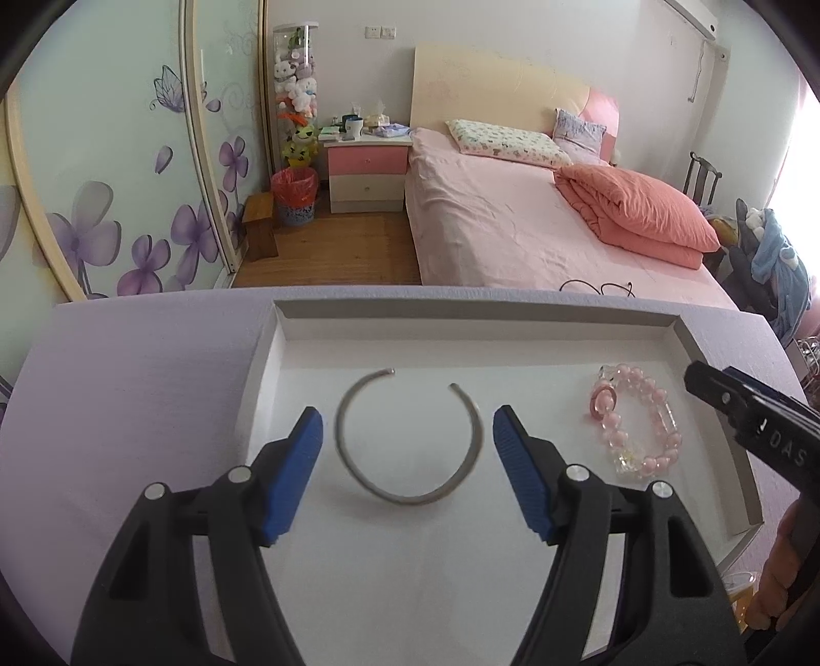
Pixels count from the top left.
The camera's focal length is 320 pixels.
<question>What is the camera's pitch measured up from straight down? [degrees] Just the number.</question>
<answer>41</answer>
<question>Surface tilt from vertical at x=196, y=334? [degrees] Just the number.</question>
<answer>90</answer>
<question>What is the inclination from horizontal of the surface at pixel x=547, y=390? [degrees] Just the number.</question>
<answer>2</answer>
